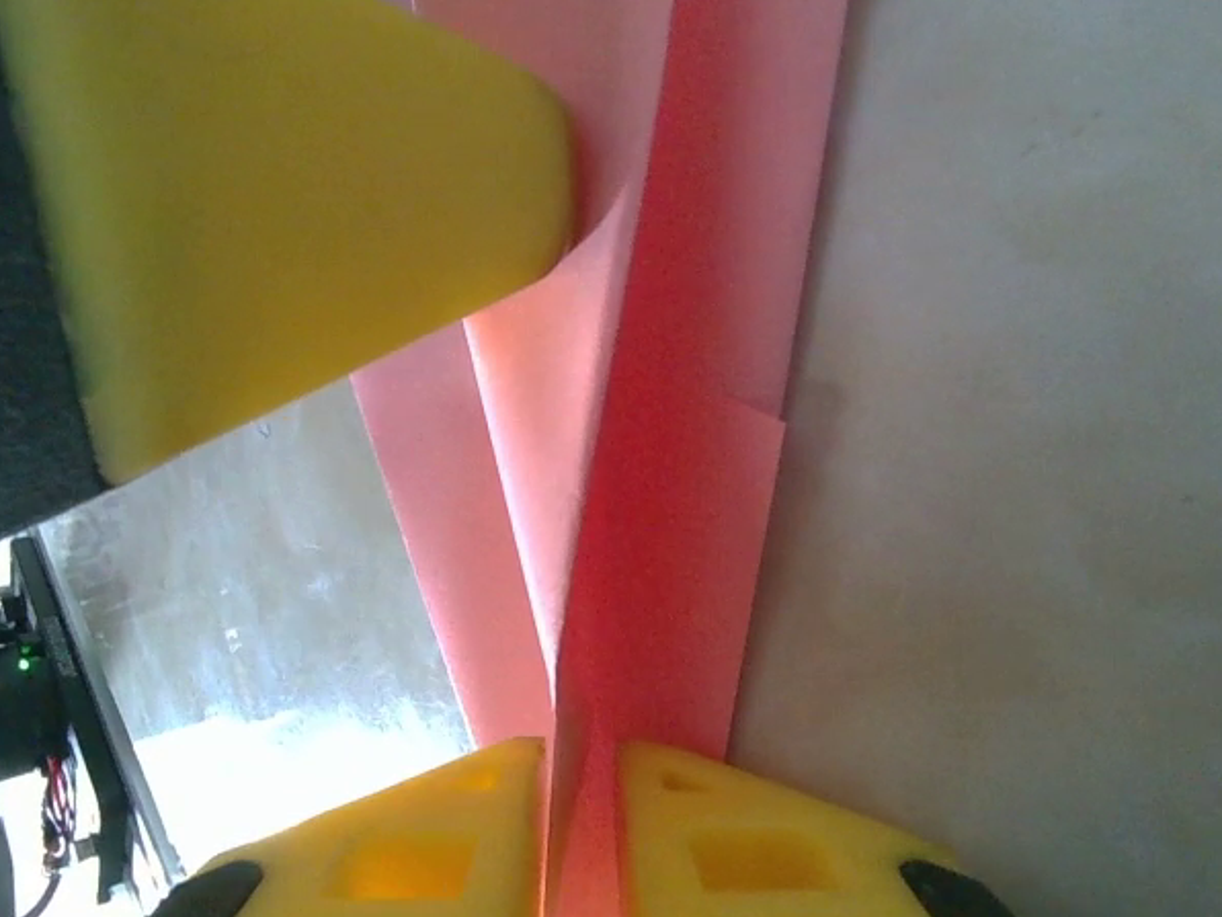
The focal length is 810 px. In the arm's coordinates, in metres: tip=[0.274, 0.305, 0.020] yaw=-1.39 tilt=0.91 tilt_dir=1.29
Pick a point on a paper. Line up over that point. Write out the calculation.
Paper: pixel (630, 374)
Going straight down, the gripper lands at: (584, 779)
Error right in the picture ≈ 0.005 m
Error up in the picture ≈ 0.046 m
Picture right, in the arm's axes = (cos(yaw), sin(yaw)) = (cos(-1.39), sin(-1.39)) = (0.180, -0.984)
Picture up, in the arm's axes = (-sin(yaw), cos(yaw)) = (0.984, 0.180)
Move = error right × picture right + error up × picture up = 0.005 × (0.180, -0.984) + 0.046 × (0.984, 0.180) = (0.046, 0.003) m
New position = tip + move = (0.274, 0.305) + (0.046, 0.003) = (0.320, 0.308) m
Length of the move = √(0.046² + 0.003²) = 0.046 m
Lined up before moving (within 0.02 m)? 0.046 ≥ 0.02, so no
